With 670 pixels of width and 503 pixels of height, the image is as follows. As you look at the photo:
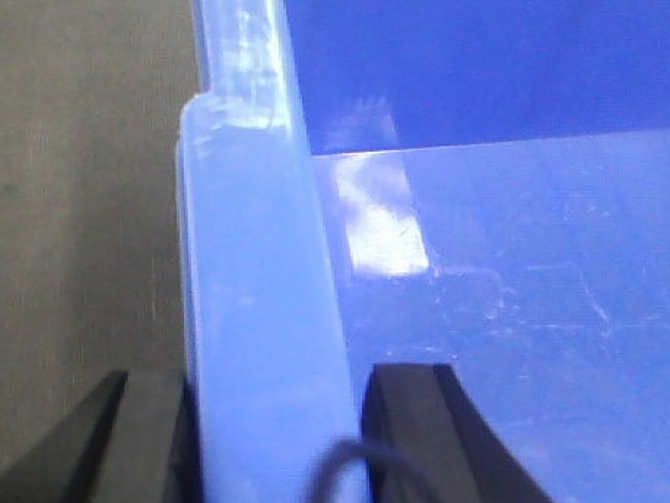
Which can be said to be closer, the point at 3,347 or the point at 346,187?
the point at 346,187

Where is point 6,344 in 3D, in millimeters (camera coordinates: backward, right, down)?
(-461, -213, 61)

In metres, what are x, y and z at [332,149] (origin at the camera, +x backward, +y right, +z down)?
(-0.340, -0.001, -0.048)

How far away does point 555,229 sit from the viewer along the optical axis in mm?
327

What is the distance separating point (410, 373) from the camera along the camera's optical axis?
0.344 feet

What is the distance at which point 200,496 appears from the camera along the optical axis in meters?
0.096

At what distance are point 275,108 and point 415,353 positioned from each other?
203mm

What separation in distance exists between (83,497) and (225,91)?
68 millimetres

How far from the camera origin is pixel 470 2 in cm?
26.2

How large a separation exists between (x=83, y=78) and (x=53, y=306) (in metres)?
0.228

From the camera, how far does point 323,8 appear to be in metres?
0.251

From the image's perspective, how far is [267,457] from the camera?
3.80 inches

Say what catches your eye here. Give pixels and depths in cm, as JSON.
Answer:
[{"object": "blue bin", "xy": [256, 368], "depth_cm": 10.2}, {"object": "counter", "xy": [8, 251], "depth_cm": 50.7}]

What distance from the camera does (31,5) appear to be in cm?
66.2

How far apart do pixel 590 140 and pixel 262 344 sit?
11.60 inches

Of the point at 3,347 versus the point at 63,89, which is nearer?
the point at 3,347

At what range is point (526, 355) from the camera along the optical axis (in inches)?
11.64

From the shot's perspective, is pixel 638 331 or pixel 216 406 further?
pixel 638 331
